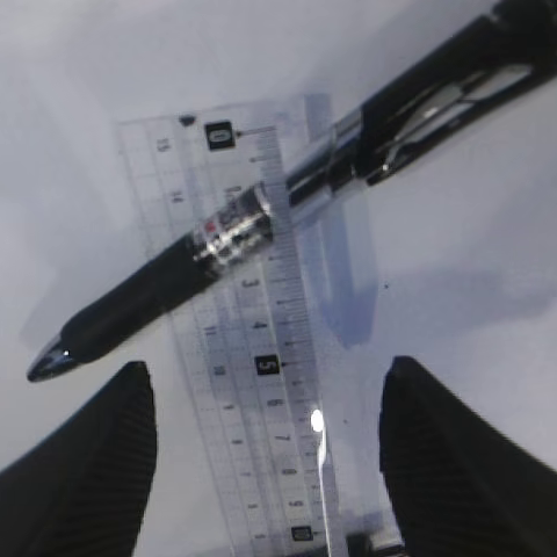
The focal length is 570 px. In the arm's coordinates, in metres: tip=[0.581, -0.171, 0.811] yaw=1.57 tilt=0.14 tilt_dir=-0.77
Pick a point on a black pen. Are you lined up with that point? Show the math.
Black pen: pixel (513, 49)
Going straight down, the gripper lands at: (264, 367)
Offset right in the picture ≈ 0.040 m
Offset up in the picture ≈ 0.065 m
Picture right, in the arm's axes = (cos(yaw), sin(yaw)) = (cos(1.57), sin(1.57)) = (0.001, 1.000)
Picture up, in the arm's axes = (-sin(yaw), cos(yaw)) = (-1.000, 0.001)
Move = offset right * picture right + offset up * picture up = 0.040 * (0.001, 1.000) + 0.065 * (-1.000, 0.001) = (-0.065, 0.040) m
Target = tip + move = (0.581, -0.171) + (-0.065, 0.040) = (0.516, -0.131) m
Distance to move = sqrt((-0.065)^2 + 0.040^2) = 0.076 m
Lined up (within 0.02 m)? 0.076 >= 0.02, so no
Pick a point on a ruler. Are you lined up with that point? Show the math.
Ruler: pixel (245, 342)
Going straight down, the gripper lands at: (264, 367)
Offset right in the picture ≈ -0.005 m
Offset up in the picture ≈ 0.006 m
Picture right, in the arm's axes = (cos(yaw), sin(yaw)) = (cos(1.57), sin(1.57)) = (0.001, 1.000)
Picture up, in the arm's axes = (-sin(yaw), cos(yaw)) = (-1.000, 0.001)
Move = offset right * picture right + offset up * picture up = -0.005 * (0.001, 1.000) + 0.006 * (-1.000, 0.001) = (-0.006, -0.005) m
Target = tip + move = (0.581, -0.171) + (-0.006, -0.005) = (0.575, -0.176) m
Distance to move = sqrt((-0.006)^2 + (-0.005)^2) = 0.008 m
Lined up (within 0.02 m)? 0.008 < 0.02, so yes
